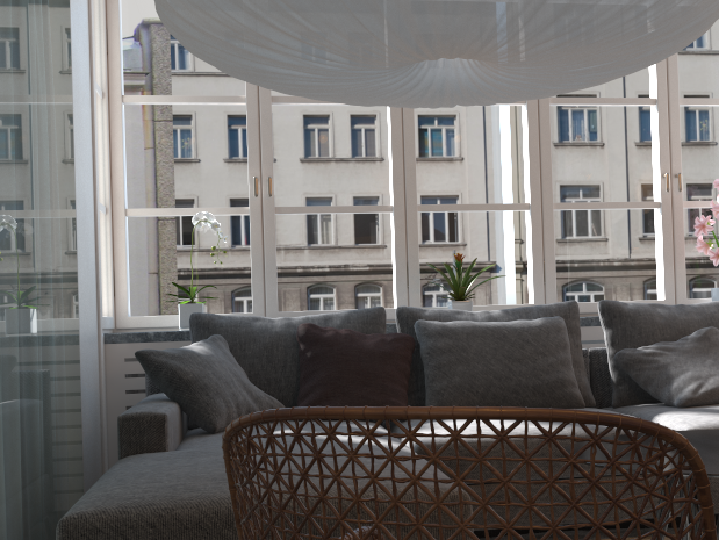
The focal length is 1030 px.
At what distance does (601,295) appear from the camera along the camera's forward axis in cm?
5357

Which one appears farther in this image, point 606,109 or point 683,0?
point 606,109

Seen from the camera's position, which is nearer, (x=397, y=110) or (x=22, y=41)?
(x=22, y=41)

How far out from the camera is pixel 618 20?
230 cm

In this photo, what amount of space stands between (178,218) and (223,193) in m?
3.13

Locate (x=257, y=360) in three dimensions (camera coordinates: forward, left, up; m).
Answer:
(4.20, 0.41, -0.37)

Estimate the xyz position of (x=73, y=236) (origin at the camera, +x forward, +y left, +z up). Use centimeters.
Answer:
(386, 104, 12)

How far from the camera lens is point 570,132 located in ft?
179

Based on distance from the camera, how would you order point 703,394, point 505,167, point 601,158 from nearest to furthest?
point 703,394
point 505,167
point 601,158

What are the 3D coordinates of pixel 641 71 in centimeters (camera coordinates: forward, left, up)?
(5353, -1486, 1047)

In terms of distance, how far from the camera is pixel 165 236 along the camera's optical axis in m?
61.3

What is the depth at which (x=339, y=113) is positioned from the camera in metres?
60.6

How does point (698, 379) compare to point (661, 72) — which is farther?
point (661, 72)

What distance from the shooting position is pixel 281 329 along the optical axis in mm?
4301

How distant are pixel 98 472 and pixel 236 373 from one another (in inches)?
29.7

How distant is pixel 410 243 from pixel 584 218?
5063 cm

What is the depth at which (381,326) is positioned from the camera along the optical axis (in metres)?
4.38

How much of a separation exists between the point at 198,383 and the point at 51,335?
2.00 feet

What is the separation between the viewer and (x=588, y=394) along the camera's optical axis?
14.1 feet

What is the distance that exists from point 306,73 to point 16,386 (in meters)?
1.16

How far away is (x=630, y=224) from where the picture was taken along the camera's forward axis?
53327 millimetres

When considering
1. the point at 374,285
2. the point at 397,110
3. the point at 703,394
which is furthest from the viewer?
the point at 374,285

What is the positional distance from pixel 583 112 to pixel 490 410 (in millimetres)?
55291
